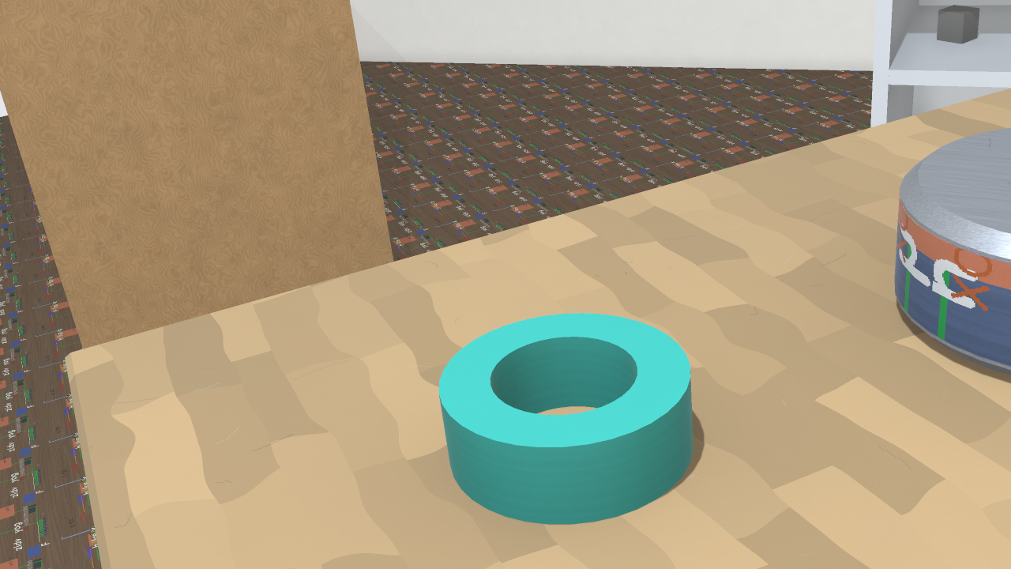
depth to pixel (702, 367):
0.3 meters
measured distance pixel (266, 81) to pixel (29, 277):
1.3 meters
camera range to pixel (952, 65):
1.2 meters
pixel (266, 81)-pixel (29, 277) closer to camera:
pixel (266, 81)
pixel (697, 72) ↔ pixel (952, 65) distance:
2.5 meters
